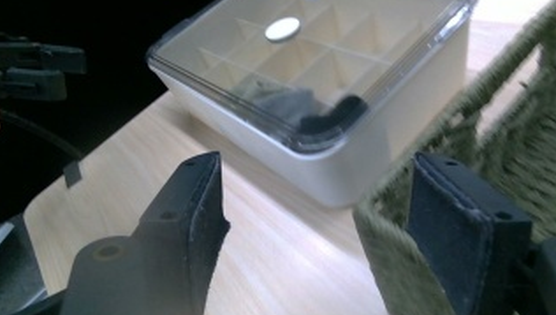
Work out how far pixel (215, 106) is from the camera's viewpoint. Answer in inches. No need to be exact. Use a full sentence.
The depth at pixel (215, 106) is 13 in.
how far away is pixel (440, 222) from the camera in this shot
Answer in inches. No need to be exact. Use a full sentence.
The depth of pixel (440, 222) is 3 in.
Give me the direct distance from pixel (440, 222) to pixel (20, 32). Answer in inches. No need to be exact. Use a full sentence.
The distance of pixel (440, 222) from pixel (20, 32) is about 48 in.
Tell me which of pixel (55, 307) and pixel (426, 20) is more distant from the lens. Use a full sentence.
Out of pixel (55, 307) and pixel (426, 20), the one further from the camera is pixel (426, 20).
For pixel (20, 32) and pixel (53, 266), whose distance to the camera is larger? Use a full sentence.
Measured from the camera, the farther of pixel (20, 32) and pixel (53, 266) is pixel (20, 32).
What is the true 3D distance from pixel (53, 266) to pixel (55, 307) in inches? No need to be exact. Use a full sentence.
The real-world distance between pixel (53, 266) and pixel (55, 307) is approximately 15 in.
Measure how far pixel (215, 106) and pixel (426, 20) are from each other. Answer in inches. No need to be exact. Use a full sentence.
The distance separating pixel (215, 106) and pixel (426, 20) is roughly 8 in.
